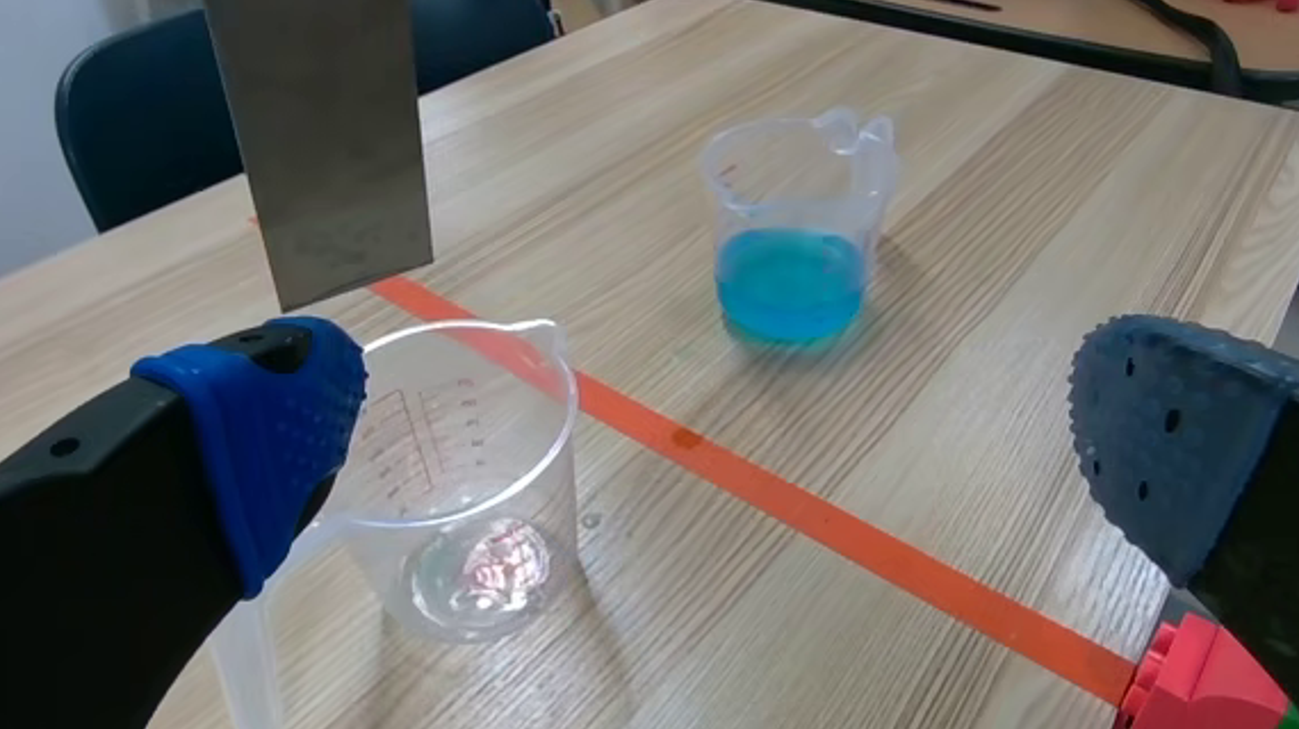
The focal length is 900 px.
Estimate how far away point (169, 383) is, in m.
0.085
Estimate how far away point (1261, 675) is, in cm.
25.1
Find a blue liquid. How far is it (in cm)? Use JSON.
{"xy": [789, 283], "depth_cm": 42.5}
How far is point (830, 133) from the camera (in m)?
0.457
